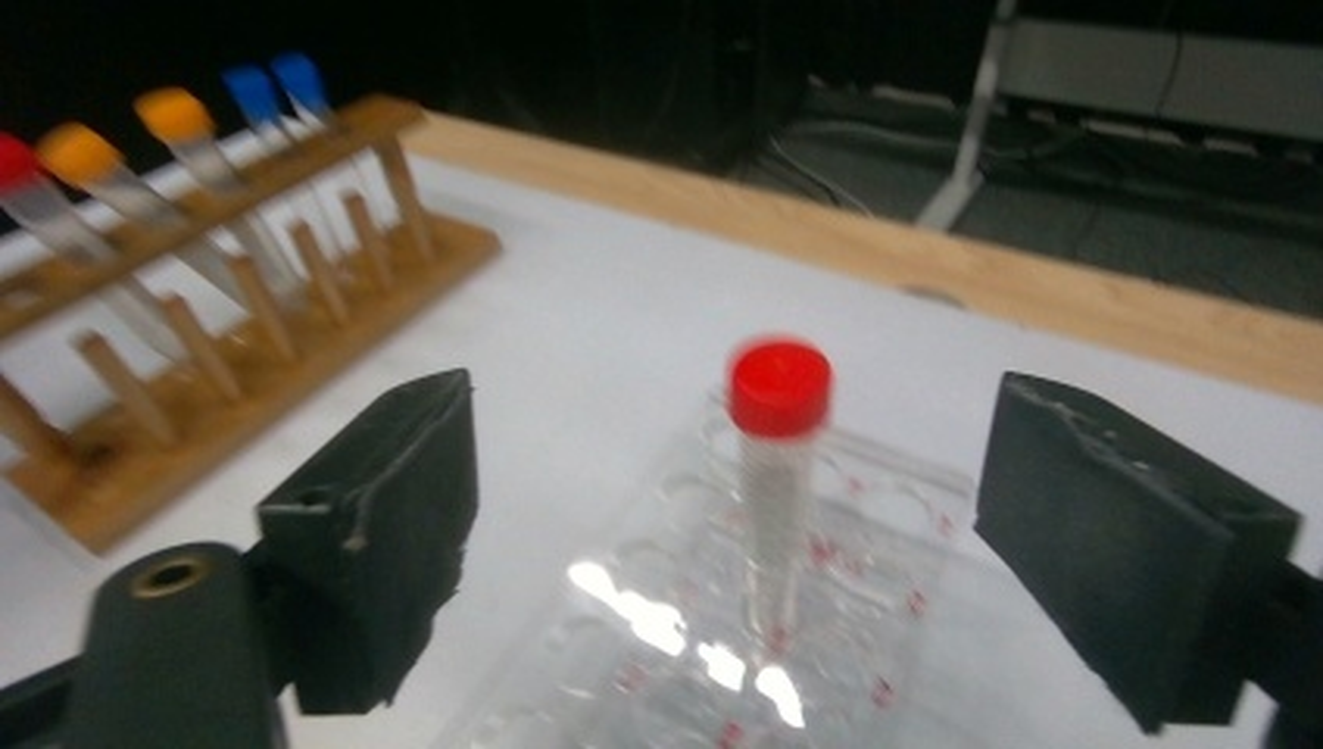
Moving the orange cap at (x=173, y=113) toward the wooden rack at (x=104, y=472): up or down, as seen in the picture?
down
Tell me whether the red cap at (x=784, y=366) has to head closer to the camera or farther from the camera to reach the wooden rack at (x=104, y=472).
farther
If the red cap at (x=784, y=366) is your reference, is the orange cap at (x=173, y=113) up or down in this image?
up
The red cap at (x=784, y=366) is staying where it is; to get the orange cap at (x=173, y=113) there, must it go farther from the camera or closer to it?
closer
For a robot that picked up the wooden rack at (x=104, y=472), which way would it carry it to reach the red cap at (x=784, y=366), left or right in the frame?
right
